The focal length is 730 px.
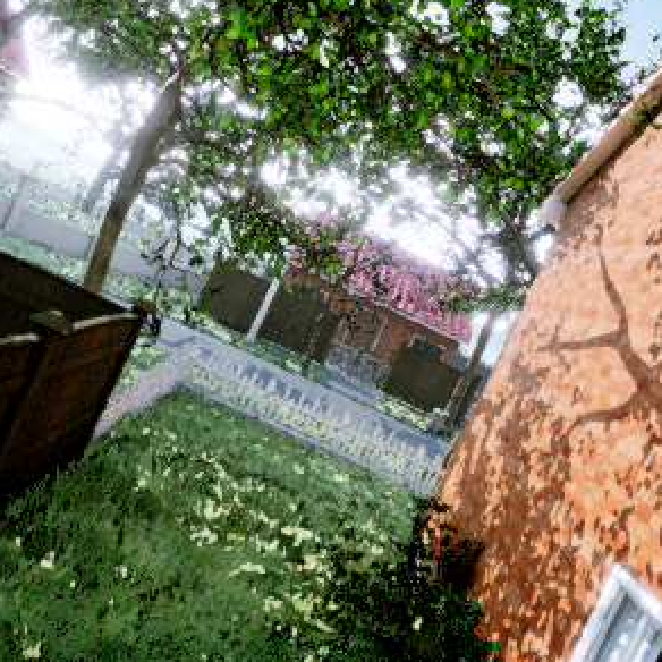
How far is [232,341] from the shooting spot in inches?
1159

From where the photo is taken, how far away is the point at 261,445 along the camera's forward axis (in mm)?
15833

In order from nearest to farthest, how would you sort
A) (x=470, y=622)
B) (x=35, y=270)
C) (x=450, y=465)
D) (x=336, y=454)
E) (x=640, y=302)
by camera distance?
(x=470, y=622) < (x=640, y=302) < (x=35, y=270) < (x=450, y=465) < (x=336, y=454)

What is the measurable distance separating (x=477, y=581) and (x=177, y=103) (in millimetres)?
10172

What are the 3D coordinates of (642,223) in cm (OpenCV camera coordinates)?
(383, -131, 851)

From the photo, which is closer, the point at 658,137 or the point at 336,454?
the point at 658,137

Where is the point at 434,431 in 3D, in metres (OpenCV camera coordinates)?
(4.33, 4.10, 29.46)

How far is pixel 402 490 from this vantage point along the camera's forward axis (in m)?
17.6

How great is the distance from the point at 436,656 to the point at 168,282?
104 ft

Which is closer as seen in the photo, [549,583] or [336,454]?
[549,583]

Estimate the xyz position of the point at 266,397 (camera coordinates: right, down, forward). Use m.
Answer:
(-1.48, 1.60, 17.77)

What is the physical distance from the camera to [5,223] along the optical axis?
100 feet

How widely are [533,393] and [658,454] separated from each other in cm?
371

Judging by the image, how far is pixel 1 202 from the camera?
3023cm

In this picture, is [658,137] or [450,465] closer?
[658,137]

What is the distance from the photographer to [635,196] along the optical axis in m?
9.13

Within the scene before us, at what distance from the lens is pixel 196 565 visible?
346 inches

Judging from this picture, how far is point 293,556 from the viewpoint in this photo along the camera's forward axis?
10889 millimetres

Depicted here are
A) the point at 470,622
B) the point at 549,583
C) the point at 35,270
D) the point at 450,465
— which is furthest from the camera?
the point at 450,465

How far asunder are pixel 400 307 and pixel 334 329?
6132mm

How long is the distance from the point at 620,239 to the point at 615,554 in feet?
14.8

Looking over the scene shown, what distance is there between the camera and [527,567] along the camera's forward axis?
7560mm

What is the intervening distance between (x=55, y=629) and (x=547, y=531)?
15.5ft
